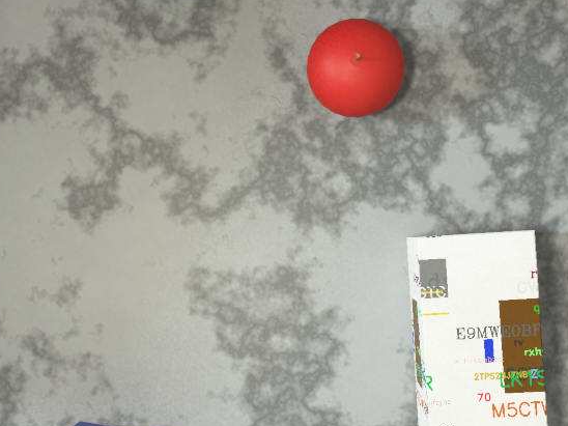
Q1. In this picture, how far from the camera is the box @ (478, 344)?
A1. 51.9 cm

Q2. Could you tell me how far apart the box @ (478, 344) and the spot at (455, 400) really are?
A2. 3.5 cm

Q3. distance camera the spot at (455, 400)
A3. 51.9 cm

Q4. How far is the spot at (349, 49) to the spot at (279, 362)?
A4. 20.9 cm

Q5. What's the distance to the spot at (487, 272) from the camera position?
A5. 52.0 cm

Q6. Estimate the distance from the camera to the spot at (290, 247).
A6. 59.4 cm

